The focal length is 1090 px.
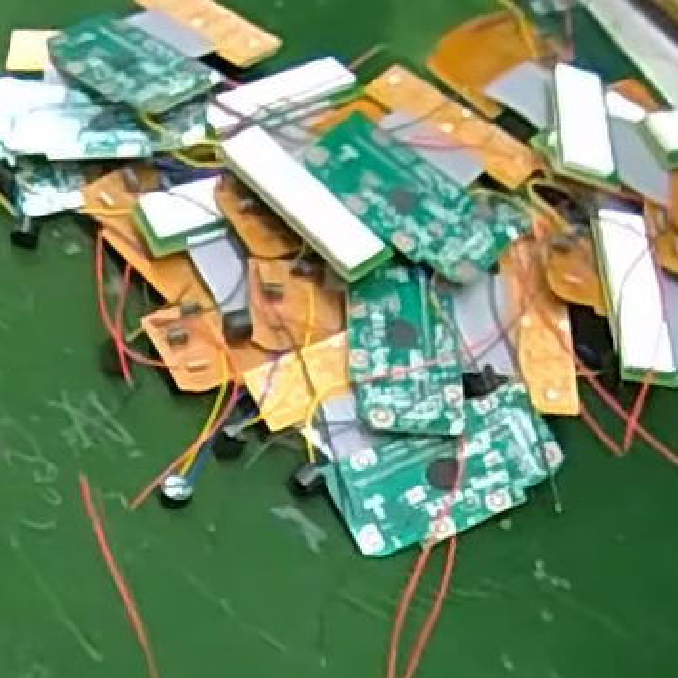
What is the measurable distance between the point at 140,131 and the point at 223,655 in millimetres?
220

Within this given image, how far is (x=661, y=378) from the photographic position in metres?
0.44

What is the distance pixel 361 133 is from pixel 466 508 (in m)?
0.16

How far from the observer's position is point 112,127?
18.25 inches

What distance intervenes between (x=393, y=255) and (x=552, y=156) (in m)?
0.09

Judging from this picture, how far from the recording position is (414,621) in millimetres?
380

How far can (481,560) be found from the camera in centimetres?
39.8

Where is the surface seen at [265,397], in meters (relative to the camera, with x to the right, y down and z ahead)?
(-0.028, 0.022, 0.407)

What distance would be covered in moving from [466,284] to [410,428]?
0.07 m

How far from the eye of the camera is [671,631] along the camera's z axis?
403 millimetres

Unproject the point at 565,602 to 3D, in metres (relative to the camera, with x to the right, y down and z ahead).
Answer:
(0.080, 0.095, 0.398)

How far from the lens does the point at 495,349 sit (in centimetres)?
42.6

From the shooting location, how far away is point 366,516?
0.40 metres

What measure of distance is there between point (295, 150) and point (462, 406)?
0.13 meters

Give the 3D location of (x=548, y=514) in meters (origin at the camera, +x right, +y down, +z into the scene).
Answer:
(0.076, 0.065, 0.412)

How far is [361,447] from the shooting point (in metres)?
0.41

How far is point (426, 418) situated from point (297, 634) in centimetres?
9.4

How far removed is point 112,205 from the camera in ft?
1.47
